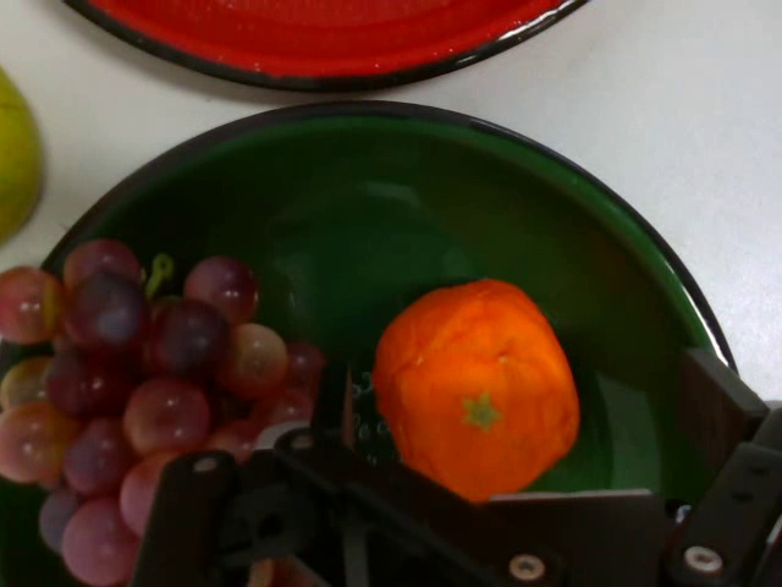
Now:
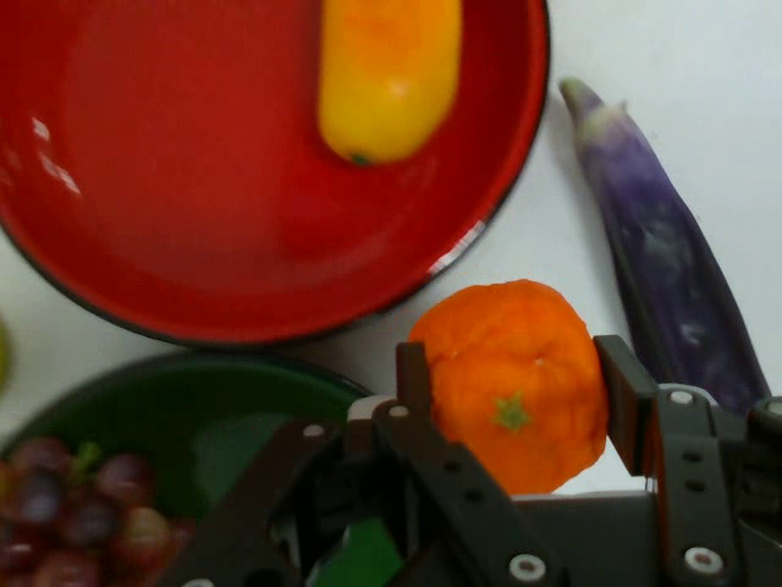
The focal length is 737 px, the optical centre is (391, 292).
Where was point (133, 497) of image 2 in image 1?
[238, 309]
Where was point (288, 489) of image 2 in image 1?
on the gripper
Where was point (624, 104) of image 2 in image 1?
out of view
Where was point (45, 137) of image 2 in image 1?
out of view
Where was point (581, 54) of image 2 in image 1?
out of view
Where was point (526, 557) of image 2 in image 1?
on the gripper
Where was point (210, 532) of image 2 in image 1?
on the gripper
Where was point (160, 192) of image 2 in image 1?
out of view
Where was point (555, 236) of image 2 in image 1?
out of view
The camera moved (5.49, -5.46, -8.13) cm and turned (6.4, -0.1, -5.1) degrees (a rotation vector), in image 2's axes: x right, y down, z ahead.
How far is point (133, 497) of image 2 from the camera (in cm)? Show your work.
Match in image 1: (238, 309)
Lens distortion: small
Corrected for the turn = (238, 309) rotated by (-6.4, 0.1, 5.1) degrees = (234, 378)
Shift in y = 378 − 497 = -119 px
Pixels from centre = 378 − 292 = 86 px
Depth = (focal length × move down − pixels from centre × move ahead) ÷ shift = (737 × (-5.46) − 86 × (-8.13)) ÷ (-119) = (-4024.02 − (-699.18)) ÷ (-119) = -3324.84 ÷ (-119) = 27.9 cm
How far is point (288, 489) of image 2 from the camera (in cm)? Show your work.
Match in image 1: it moves with the camera, so can't triangulate
Estimated depth ≈ 12.0 cm
